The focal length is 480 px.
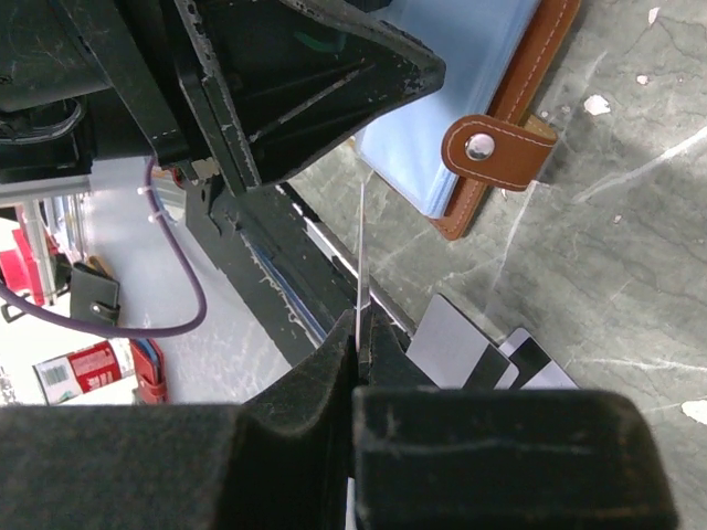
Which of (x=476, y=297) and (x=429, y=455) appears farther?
(x=476, y=297)

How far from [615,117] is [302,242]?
20.3 centimetres

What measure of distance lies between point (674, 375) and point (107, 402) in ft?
2.38

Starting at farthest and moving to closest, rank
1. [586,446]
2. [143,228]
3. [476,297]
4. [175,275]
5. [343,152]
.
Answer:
[143,228]
[175,275]
[343,152]
[476,297]
[586,446]

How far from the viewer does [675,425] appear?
6.18 inches

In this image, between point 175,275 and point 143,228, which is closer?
point 175,275

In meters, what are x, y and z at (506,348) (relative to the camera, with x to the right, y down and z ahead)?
(0.067, 0.036, 0.204)

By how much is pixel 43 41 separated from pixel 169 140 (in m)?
0.04

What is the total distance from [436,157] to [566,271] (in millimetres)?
68

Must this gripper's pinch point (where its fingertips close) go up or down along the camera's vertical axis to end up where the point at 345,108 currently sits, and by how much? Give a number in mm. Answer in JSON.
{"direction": "up", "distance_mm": 72}

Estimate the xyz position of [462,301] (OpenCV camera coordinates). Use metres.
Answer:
(0.051, 0.017, 0.219)

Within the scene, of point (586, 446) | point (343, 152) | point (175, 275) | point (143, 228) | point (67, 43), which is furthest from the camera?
point (143, 228)

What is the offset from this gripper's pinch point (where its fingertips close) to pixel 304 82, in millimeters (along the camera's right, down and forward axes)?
(-19, -75, 0)

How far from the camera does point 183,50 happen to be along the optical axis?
12.2 cm

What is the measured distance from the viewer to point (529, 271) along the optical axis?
0.613ft

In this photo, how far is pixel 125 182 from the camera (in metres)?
0.57

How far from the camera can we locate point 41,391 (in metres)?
0.64

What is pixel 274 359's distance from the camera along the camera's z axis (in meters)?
0.38

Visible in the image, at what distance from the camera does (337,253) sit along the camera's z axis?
0.934 feet

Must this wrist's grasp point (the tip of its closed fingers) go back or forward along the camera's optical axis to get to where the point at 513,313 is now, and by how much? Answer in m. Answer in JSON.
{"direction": "forward", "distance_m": 0.049}

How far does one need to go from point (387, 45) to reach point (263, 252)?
0.22 meters

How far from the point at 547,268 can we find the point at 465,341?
5.8 cm

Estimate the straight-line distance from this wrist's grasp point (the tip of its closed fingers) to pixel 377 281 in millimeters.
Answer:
115

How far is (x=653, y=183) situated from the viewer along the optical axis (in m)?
0.14

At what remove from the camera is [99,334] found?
1.030ft

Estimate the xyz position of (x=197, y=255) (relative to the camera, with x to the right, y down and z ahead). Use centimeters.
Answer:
(-14.3, -0.9, 45.0)
